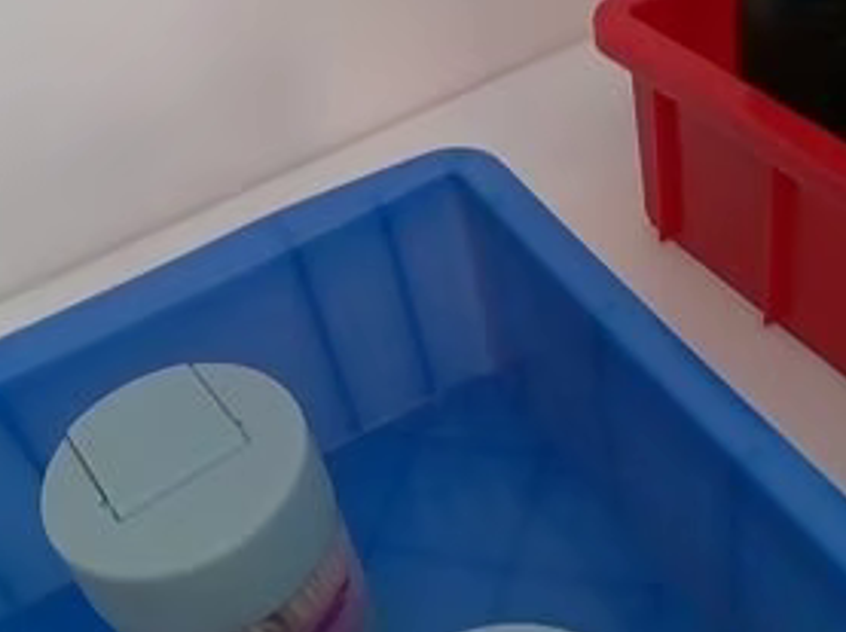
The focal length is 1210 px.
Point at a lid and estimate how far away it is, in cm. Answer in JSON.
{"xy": [187, 499], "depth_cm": 20.3}
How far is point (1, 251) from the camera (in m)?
0.368
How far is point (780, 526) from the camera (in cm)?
20.6
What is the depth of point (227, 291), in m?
0.266
